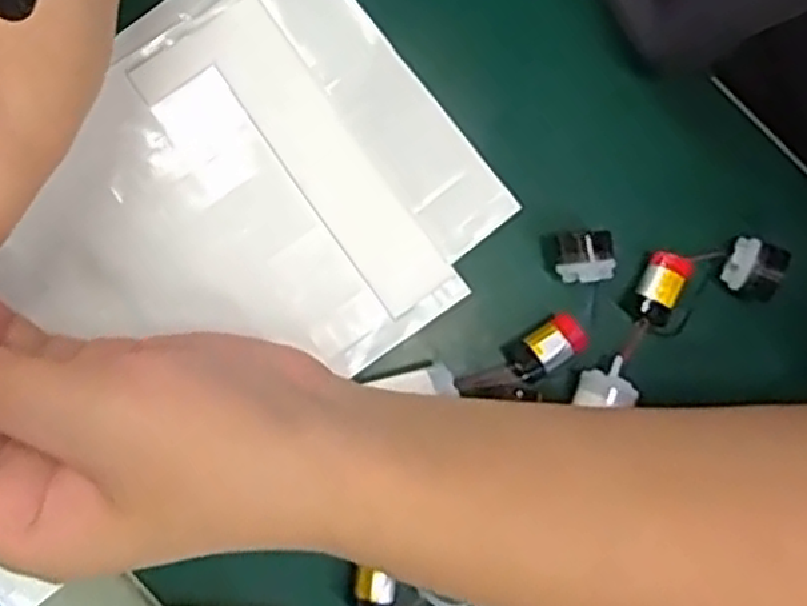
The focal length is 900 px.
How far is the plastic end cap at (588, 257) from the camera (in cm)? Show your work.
Opposite edges: (553, 260), (616, 260)
Physical size ≈ 2.4 cm
Size in the image = 616 − 553 = 63 px
Depth = focal length × physical size / size in the image = 900 × 2.4 / 63 = 34.3 cm
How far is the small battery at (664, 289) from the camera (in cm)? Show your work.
Opposite edges: (677, 253), (643, 320)
Physical size ≈ 2.8 cm
Size in the image = √((677 − 643)² + (320 − 253)²) = 75 px
Depth = focal length × physical size / size in the image = 900 × 2.8 / 75 = 33.6 cm
